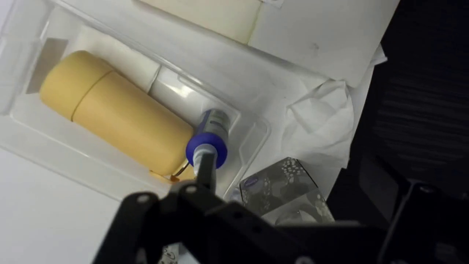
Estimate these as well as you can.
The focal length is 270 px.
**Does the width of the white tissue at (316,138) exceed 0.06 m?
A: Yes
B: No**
A

